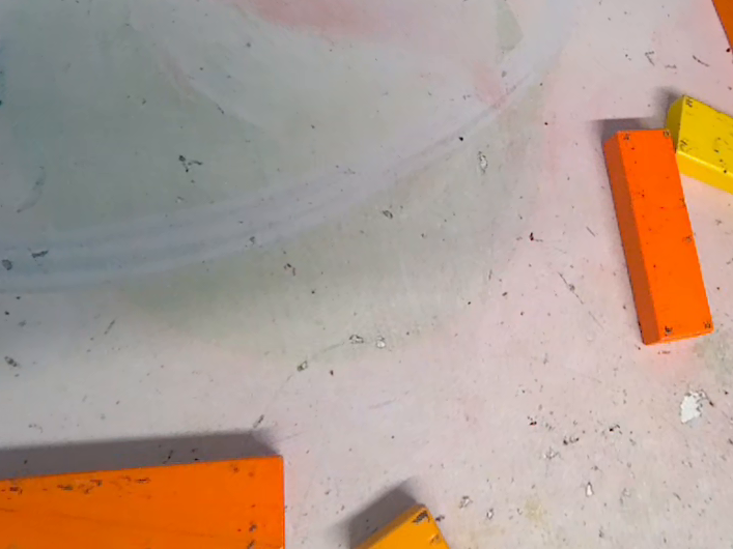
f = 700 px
Please report the distance between the lens and pixel 130,478. (Unit: centimetres) Digits only.
23.5
what's the real distance pixel 695,222 to pixel 455,204
(Unit: centimetres) Digits only.
11.7
Find the distance between pixel 522,28 and pixel 72,474. (Unit: centimetres) Digits only.
23.1
Tell me if pixel 693,79 is beyond 15 centimetres from the camera.
yep
